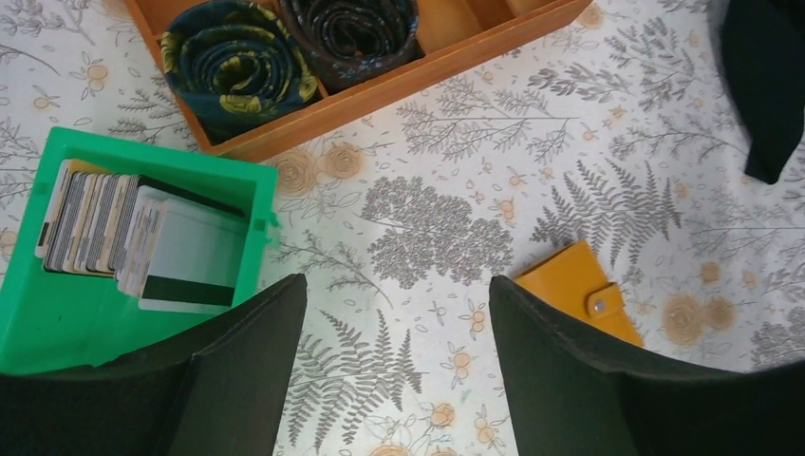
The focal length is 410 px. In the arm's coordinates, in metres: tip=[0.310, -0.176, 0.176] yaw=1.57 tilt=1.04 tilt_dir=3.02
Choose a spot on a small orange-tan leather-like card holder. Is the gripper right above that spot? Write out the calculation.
Small orange-tan leather-like card holder: pixel (579, 289)
Spot straight below the gripper: (356, 290)
Offset right in the picture ≈ 0.178 m
Offset up in the picture ≈ 0.000 m
Picture right, in the arm's axes = (cos(yaw), sin(yaw)) = (cos(1.57), sin(1.57)) = (0.001, 1.000)
Picture up, in the arm's axes = (-sin(yaw), cos(yaw)) = (-1.000, 0.001)
Move = offset right * picture right + offset up * picture up = 0.178 * (0.001, 1.000) + 0.000 * (-1.000, 0.001) = (0.000, 0.178) m
Target = tip + move = (0.310, -0.176) + (0.000, 0.178) = (0.310, 0.002) m
Length of the move = sqrt(0.000^2 + 0.178^2) = 0.178 m
Lined up (within 0.02 m)? 0.178 >= 0.02, so no
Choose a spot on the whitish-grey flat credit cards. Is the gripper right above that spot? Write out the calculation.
Whitish-grey flat credit cards: pixel (142, 243)
Spot straight below the gripper: (356, 290)
Offset right in the picture ≈ -0.122 m
Offset up in the picture ≈ 0.023 m
Picture right, in the arm's axes = (cos(yaw), sin(yaw)) = (cos(1.57), sin(1.57)) = (0.001, 1.000)
Picture up, in the arm's axes = (-sin(yaw), cos(yaw)) = (-1.000, 0.001)
Move = offset right * picture right + offset up * picture up = -0.122 * (0.001, 1.000) + 0.023 * (-1.000, 0.001) = (-0.023, -0.122) m
Target = tip + move = (0.310, -0.176) + (-0.023, -0.122) = (0.287, -0.298) m
Length of the move = sqrt((-0.023)^2 + (-0.122)^2) = 0.124 m
Lined up (within 0.02 m)? 0.124 >= 0.02, so no
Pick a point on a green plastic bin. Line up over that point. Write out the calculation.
Green plastic bin: pixel (39, 324)
Spot straight below the gripper: (356, 290)
Offset right in the picture ≈ -0.178 m
Offset up in the picture ≈ -0.020 m
Picture right, in the arm's axes = (cos(yaw), sin(yaw)) = (cos(1.57), sin(1.57)) = (0.001, 1.000)
Picture up, in the arm's axes = (-sin(yaw), cos(yaw)) = (-1.000, 0.001)
Move = offset right * picture right + offset up * picture up = -0.178 * (0.001, 1.000) + (-0.020) * (-1.000, 0.001) = (0.020, -0.178) m
Target = tip + move = (0.310, -0.176) + (0.020, -0.178) = (0.330, -0.354) m
Length of the move = sqrt(0.020^2 + (-0.178)^2) = 0.179 m
Lined up before moving (within 0.02 m)? 0.179 >= 0.02, so no
